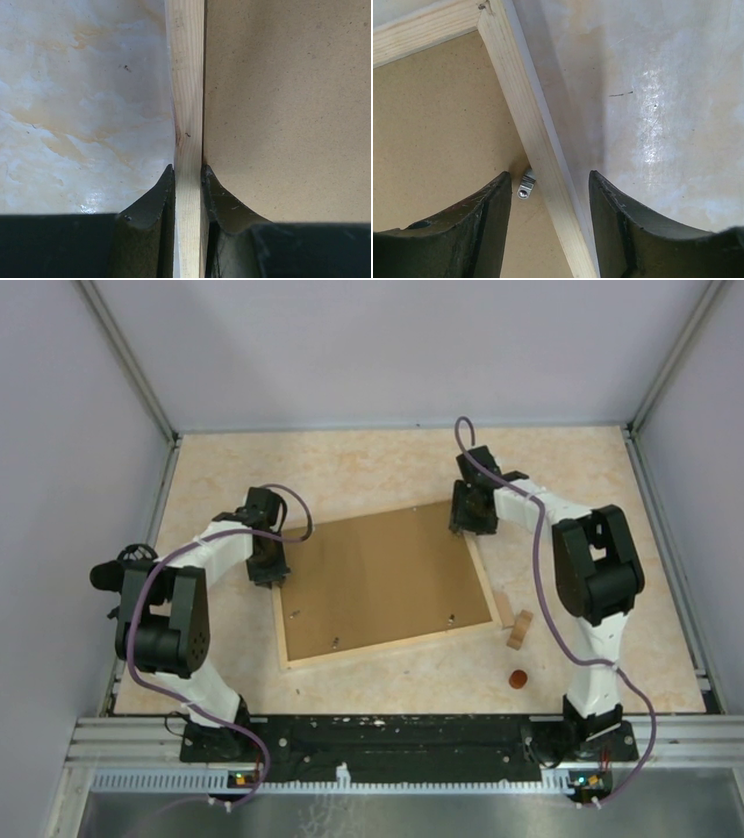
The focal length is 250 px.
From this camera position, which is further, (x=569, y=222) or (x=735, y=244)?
(x=569, y=222)

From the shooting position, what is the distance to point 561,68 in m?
0.14

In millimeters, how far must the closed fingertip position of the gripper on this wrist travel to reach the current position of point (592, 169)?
27

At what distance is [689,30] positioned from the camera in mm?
124

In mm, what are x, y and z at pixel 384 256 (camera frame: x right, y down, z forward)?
(-29, 19, 40)

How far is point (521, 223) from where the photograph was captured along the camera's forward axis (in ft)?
0.56

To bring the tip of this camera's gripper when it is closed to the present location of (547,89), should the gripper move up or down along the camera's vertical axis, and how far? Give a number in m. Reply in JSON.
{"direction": "up", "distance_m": 0.049}

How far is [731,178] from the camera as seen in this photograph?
150 millimetres

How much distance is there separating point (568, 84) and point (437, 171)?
10.4 cm

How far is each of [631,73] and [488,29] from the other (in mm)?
76

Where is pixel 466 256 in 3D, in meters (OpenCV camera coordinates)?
(-0.026, 0.033, 0.069)

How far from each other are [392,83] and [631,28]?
0.14 meters

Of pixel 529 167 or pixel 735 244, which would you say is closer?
pixel 735 244

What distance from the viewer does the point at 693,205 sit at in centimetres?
15.9

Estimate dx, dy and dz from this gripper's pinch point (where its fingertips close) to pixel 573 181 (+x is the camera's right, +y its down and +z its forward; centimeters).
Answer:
(1.5, 0.6, 1.2)

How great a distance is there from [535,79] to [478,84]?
34 mm

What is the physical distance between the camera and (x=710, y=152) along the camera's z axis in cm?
14.5

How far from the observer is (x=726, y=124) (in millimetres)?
139

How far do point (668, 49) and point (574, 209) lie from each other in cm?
10.4

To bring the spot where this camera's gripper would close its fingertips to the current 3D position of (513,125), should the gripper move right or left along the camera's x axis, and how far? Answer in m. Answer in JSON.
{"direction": "left", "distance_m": 0.022}

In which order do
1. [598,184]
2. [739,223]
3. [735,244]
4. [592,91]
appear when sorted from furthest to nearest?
[739,223], [592,91], [598,184], [735,244]

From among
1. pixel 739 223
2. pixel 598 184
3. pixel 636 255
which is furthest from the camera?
pixel 739 223

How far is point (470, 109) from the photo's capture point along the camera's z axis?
5.86 inches

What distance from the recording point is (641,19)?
12.5 cm

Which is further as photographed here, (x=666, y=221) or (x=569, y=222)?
(x=569, y=222)

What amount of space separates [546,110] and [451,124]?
0.06m

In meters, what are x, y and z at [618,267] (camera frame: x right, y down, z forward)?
(0.019, 0.041, 0.080)
